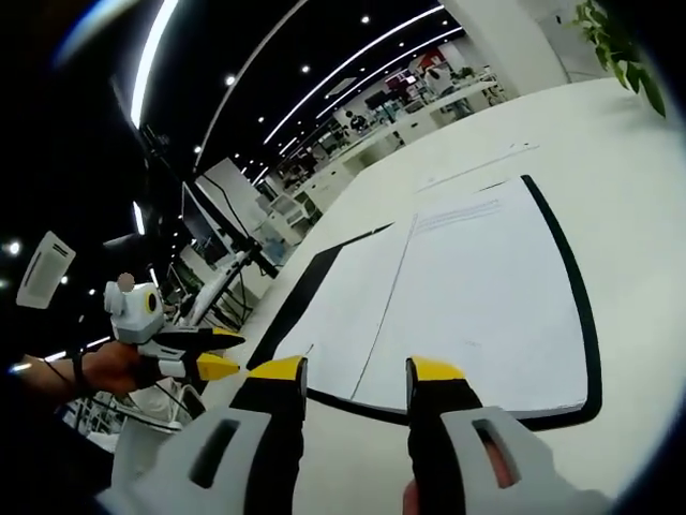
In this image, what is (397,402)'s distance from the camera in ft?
0.49

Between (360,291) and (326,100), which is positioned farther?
(326,100)

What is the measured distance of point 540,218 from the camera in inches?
6.91

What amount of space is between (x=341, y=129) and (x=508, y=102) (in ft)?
17.50

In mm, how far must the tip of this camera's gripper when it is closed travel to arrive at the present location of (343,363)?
108

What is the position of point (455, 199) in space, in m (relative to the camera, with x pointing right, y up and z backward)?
(0.161, 0.098, -0.317)

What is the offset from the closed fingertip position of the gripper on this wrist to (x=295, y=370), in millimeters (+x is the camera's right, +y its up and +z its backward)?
(-29, 14, 36)

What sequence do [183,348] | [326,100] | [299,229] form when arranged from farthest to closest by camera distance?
[326,100] > [299,229] > [183,348]

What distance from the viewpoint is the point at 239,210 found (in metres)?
4.06

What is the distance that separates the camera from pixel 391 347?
20.0 centimetres

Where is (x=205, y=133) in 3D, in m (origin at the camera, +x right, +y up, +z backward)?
(-2.494, 2.200, -2.815)

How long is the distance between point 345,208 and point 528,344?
669mm

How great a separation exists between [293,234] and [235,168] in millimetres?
2486

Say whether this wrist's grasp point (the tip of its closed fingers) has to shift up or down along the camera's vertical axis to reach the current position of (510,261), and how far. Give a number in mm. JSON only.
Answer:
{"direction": "up", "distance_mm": 63}

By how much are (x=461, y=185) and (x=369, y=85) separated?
6287mm

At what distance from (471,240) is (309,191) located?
9.513ft

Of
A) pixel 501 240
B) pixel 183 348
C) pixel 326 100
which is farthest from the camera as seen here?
pixel 326 100

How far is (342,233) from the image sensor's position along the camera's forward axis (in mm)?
565

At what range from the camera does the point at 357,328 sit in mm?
254

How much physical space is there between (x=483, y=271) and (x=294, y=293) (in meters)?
0.38

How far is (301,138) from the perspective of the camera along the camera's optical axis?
204.32 inches

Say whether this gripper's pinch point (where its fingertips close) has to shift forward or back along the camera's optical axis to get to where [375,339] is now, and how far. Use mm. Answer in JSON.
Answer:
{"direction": "forward", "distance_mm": 96}

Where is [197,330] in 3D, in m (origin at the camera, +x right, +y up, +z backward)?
(-0.220, -0.098, -0.260)

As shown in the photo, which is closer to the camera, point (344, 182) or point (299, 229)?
point (344, 182)

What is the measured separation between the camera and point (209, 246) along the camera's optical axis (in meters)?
0.61

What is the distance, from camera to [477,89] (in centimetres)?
152.2

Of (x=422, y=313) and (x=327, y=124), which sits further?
(x=327, y=124)
